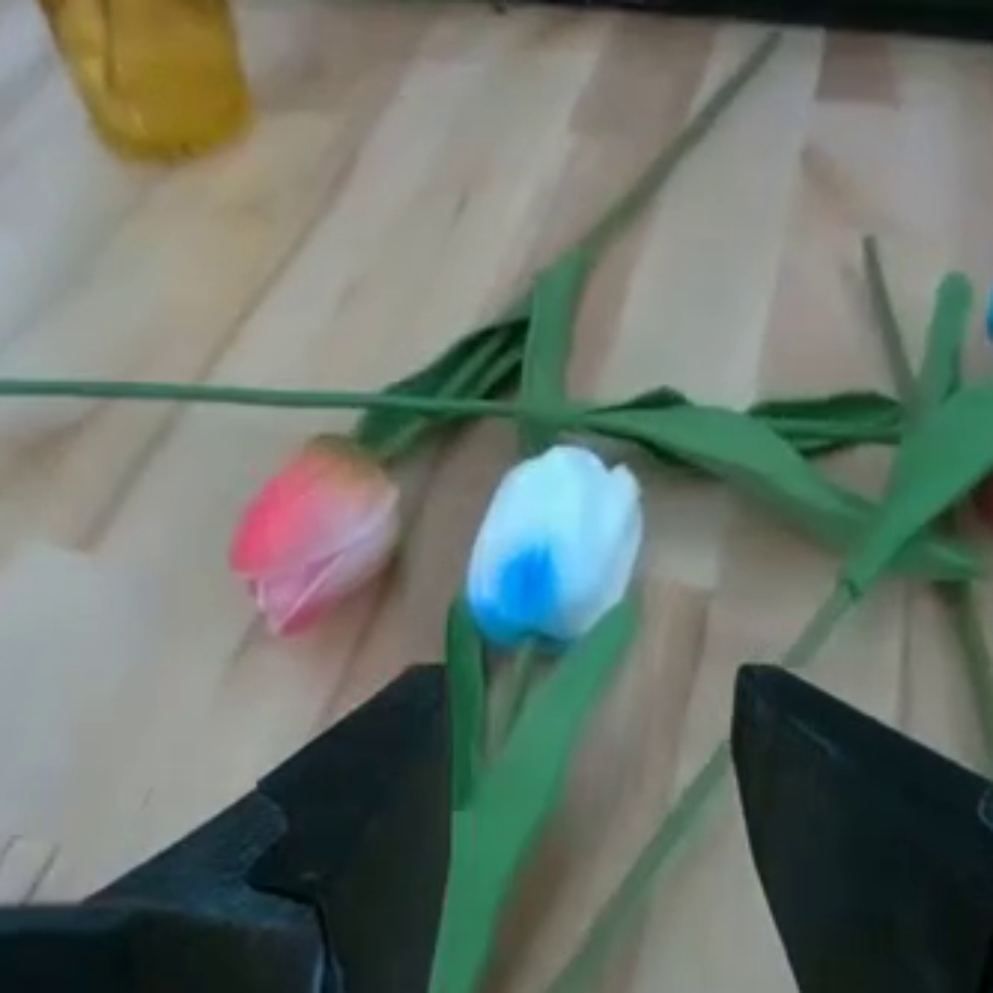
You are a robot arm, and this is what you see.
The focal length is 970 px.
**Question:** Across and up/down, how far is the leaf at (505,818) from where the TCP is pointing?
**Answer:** 0.010 m left, 0.055 m down

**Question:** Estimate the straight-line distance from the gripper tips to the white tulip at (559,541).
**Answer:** 0.097 m

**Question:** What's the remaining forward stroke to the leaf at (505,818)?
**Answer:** 0.057 m

